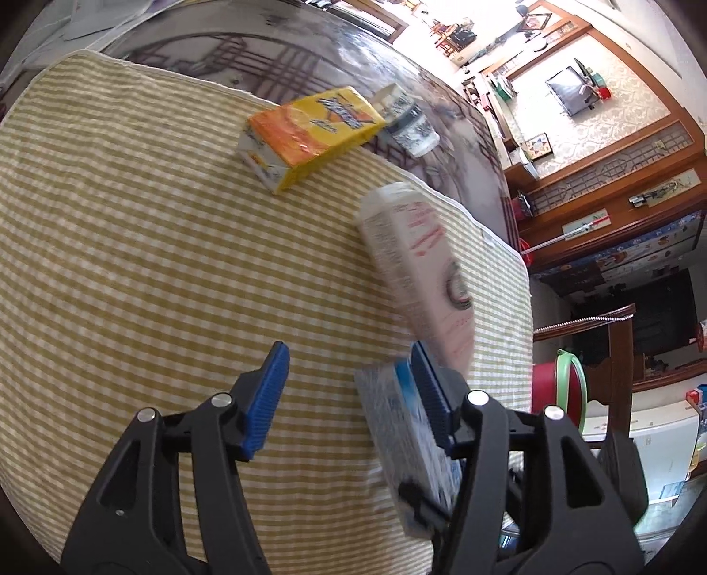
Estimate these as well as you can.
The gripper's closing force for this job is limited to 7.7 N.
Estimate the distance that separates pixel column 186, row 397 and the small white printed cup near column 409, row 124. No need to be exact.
33 centimeters

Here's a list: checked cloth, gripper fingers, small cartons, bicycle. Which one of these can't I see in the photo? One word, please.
Bicycle

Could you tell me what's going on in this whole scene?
A dark gripper with two fingers reaches over a table covered by a checked cloth, where a few packages and a small container sit near the right side. Beyond the table is a room with wooden furniture, seen at a tilted angle.

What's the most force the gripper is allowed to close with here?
The closing force is limited to 7.7 N.

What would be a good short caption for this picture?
Robot gripper above a checked tablecloth

